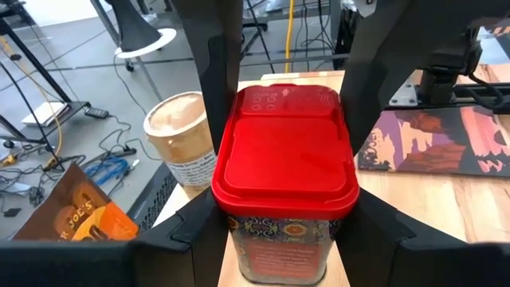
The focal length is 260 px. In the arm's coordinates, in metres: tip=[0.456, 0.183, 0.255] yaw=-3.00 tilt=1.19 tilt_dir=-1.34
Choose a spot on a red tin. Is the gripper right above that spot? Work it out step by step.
Red tin: at (284, 171)
Where the gripper would land: (281, 191)
Gap right in the image ≈ 0.005 m
Gap up in the image ≈ -0.015 m (measured parallel to the ground, though from here the point appears above the landing spot)
Image right, in the arm's axes = (cos(yaw), sin(yaw)) = (cos(-3.00), sin(-3.00)) = (-0.990, -0.141)
Image up, in the arm's axes = (-sin(yaw), cos(yaw)) = (0.141, -0.990)
Move = gap right × image right + gap up × image up = 0.005 × (-0.990, -0.141) + (-0.015) × (0.141, -0.990) = (-0.007, 0.014) m
New position = tip + move = (0.456, 0.183) + (-0.007, 0.014) = (0.449, 0.197) m
Distance to move = √((-0.007)² + 0.014²) = 0.016 m
Lined up (within 0.02 m)? 0.016 < 0.02, so yes
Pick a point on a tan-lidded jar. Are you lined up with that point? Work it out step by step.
Tan-lidded jar: at (182, 135)
Where the gripper would land: (281, 191)
Gap right in the image ≈ -0.113 m
Gap up in the image ≈ 0.150 m
Image right, in the arm's axes = (cos(yaw), sin(yaw)) = (cos(-3.00), sin(-3.00)) = (-0.990, -0.141)
Image up, in the arm's axes = (-sin(yaw), cos(yaw)) = (0.141, -0.990)
Move = gap right × image right + gap up × image up = -0.113 × (-0.990, -0.141) + 0.150 × (0.141, -0.990) = (0.133, -0.133) m
New position = tip + move = (0.456, 0.183) + (0.133, -0.133) = (0.589, 0.050) m
Distance to move = √(0.133² + (-0.133)²) = 0.188 m
Lined up (within 0.02 m)? 0.188 ≥ 0.02, so no
